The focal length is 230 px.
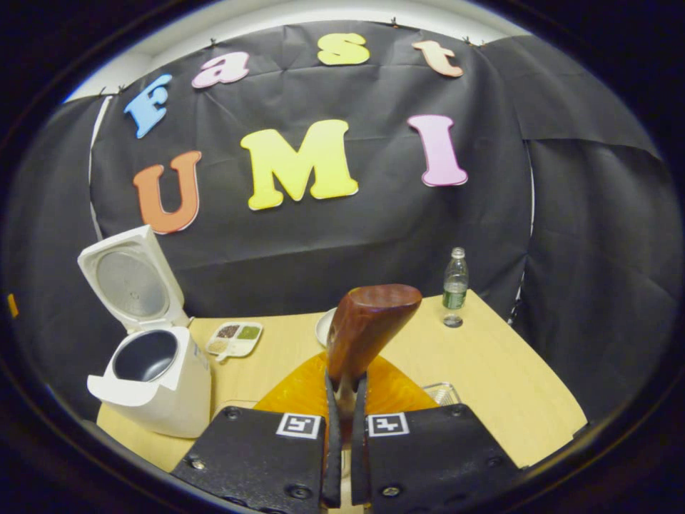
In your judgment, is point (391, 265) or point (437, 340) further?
point (391, 265)

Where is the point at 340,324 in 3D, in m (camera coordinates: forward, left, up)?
(0.087, 0.001, -0.030)

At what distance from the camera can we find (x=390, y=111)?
0.651 metres

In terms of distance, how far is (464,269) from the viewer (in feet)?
1.666

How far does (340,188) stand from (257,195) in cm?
27.8

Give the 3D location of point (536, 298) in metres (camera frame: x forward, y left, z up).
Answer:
(0.744, -0.883, -0.205)

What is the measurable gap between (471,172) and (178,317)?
41.01 inches

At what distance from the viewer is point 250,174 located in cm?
67.4

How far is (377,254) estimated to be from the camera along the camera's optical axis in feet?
2.550

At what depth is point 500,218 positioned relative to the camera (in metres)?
0.763

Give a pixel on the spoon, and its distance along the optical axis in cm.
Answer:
(365, 325), 7.9 cm

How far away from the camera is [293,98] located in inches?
24.17

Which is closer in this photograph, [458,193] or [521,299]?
[458,193]

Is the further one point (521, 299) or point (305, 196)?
point (521, 299)

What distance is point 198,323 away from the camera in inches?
26.80

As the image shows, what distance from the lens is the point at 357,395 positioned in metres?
0.082

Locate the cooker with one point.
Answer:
(152, 375)

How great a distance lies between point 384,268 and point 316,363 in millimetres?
695

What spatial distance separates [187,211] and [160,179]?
20.7 centimetres
